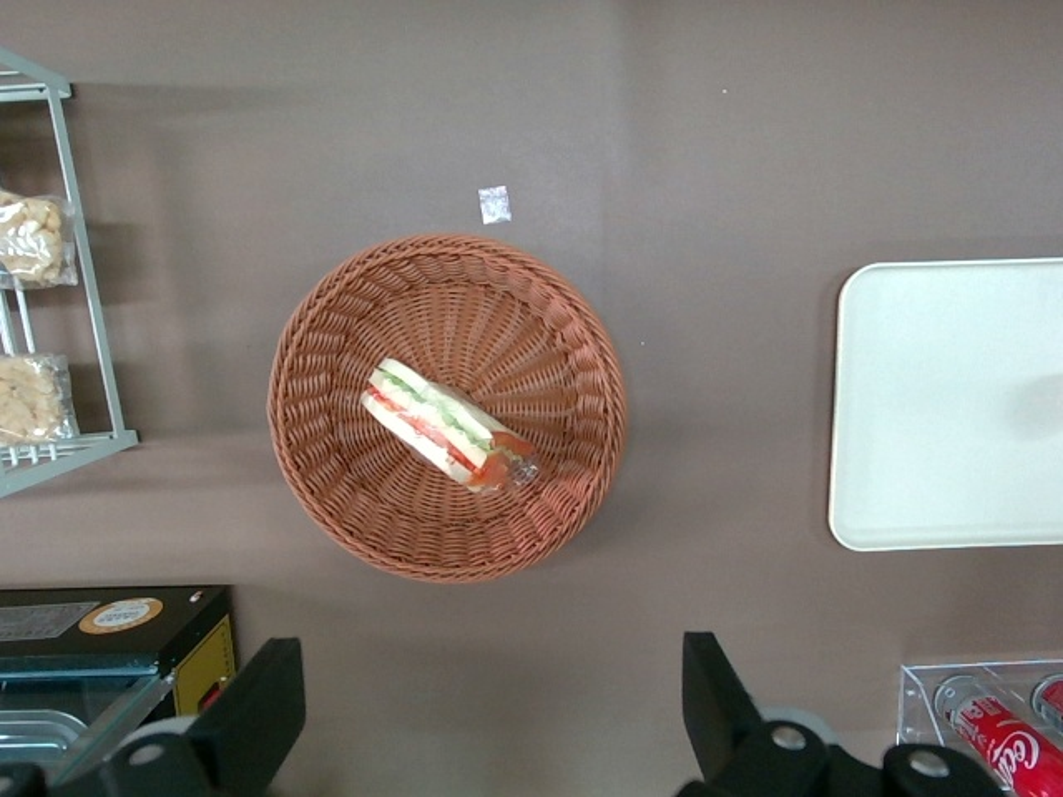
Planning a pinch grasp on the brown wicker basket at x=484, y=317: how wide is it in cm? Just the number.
29.1
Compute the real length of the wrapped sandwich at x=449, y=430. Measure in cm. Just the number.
16.3
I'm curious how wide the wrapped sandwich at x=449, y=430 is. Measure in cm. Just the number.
5.4
